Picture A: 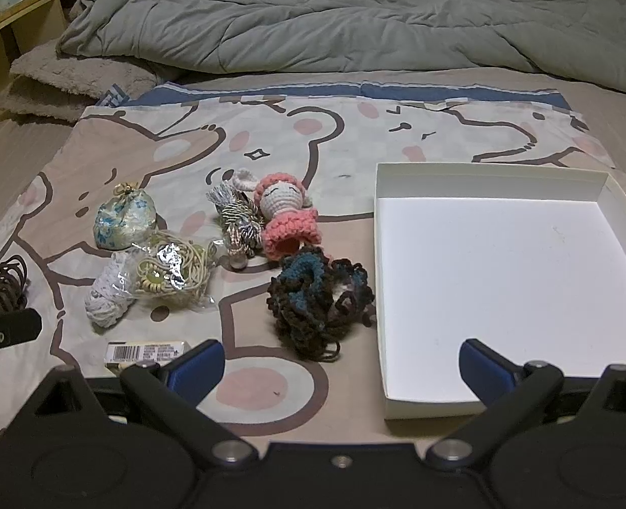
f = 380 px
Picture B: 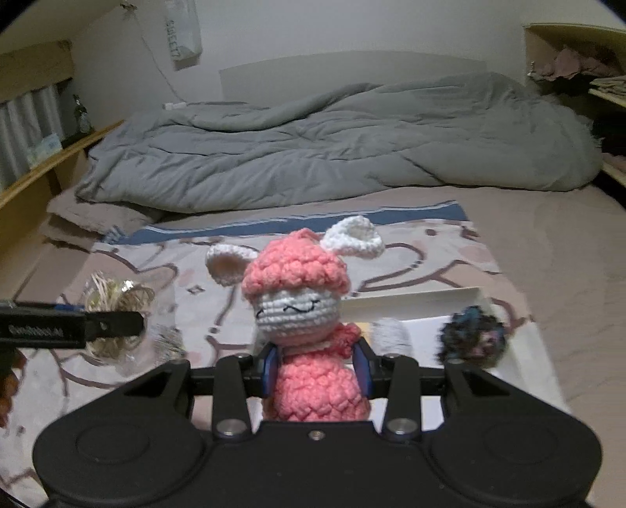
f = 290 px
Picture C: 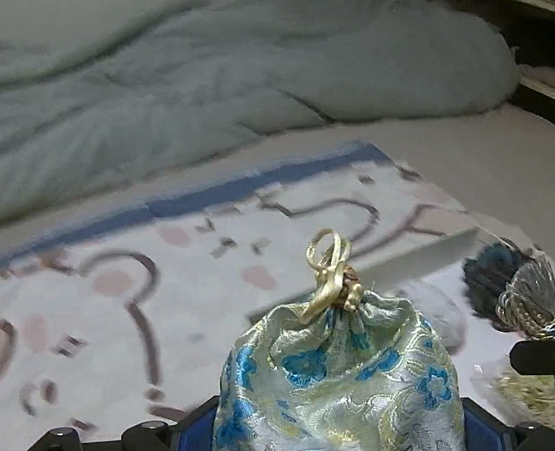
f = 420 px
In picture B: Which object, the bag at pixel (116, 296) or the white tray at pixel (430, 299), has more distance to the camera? the white tray
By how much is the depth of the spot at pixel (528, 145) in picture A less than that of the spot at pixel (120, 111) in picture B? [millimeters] 570 millimetres
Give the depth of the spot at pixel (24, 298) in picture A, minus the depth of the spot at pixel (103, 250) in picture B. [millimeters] -243 millimetres
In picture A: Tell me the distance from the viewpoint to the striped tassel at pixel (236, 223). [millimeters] 395 millimetres
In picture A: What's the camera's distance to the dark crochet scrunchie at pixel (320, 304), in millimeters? 302 millimetres
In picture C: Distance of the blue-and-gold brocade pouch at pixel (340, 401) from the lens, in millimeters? 115 millimetres
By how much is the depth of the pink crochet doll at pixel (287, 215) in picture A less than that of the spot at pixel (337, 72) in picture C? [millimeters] 503 millimetres
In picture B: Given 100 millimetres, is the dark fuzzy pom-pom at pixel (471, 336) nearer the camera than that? no
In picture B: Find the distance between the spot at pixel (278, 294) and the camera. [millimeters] 114 millimetres
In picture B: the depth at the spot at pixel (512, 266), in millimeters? 471 millimetres
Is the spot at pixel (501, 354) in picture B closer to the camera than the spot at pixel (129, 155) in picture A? yes
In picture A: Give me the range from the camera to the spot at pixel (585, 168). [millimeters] 425 millimetres
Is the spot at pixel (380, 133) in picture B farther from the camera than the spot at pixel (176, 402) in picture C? yes
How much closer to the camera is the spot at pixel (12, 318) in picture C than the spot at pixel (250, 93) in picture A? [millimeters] 238 millimetres
